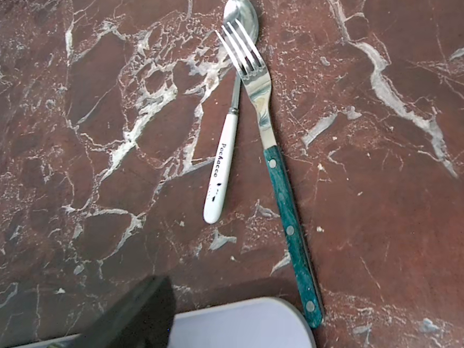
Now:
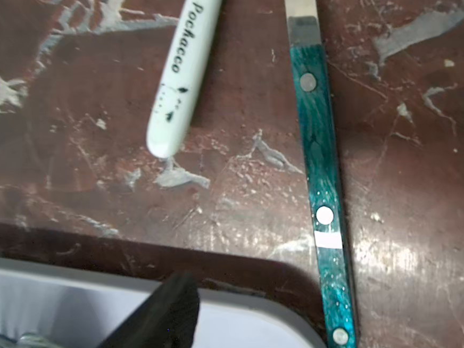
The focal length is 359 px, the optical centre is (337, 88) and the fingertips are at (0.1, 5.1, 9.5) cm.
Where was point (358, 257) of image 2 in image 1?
[316, 258]
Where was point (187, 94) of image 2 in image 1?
[221, 186]
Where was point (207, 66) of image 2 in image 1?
[230, 173]
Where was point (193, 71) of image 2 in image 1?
[223, 175]
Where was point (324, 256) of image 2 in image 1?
[293, 256]
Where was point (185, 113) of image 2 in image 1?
[221, 196]
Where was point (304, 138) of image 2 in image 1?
[275, 193]
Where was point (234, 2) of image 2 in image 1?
[240, 141]
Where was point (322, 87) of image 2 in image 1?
[280, 164]
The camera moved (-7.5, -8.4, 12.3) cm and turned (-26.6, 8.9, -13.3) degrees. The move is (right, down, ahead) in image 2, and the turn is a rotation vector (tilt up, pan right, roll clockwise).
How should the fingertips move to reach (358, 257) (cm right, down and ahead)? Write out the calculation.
In image 1: (316, 258)
Lens distortion: small
Without the rotation = (316, 258) rotated by (26.6, -8.9, 13.3) degrees = (246, 68)
Parallax in y = 68 - 257 = -189 px
Pixels from centre = 68 - 88 = -20 px
Depth = (focal length * move down - pixels from centre * move ahead) / parallax = (359 * (-8.4) - (-20) * 12.3) / (-189) = (-3015.6 - (-246)) / (-189) = -2769.6 / (-189) = 14.7 cm
Right of the camera ≈ 0.9 cm
Down from the camera ≈ 6.4 cm
Offset = (right, down, depth) - fingertips = (0.9, 6.4, 14.7) - (0.1, 5.1, 9.5) = (0.8, 1.3, 5.2) cm
Between the fingers? no
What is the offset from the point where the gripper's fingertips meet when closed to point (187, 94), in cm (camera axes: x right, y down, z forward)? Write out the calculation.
In image 1: (221, 186)
Lens distortion: small, but non-square pixels can throw off triangulation
Estimated depth ≈ 13.1 cm
Right of the camera = (x - centre x) * depth / focal length = (187 - 337) * 13.1 / 359 = -5.5 cm
Down from the camera = (y - centre y) * depth / focal length = (94 - 88) * 13.1 / 359 = 0.2 cm
Offset = (right, down, depth) - fingertips = (-5.5, 0.2, 13.1) - (0.1, 5.1, 9.5) = (-5.6, -4.9, 3.6) cm
Between the fingers? no
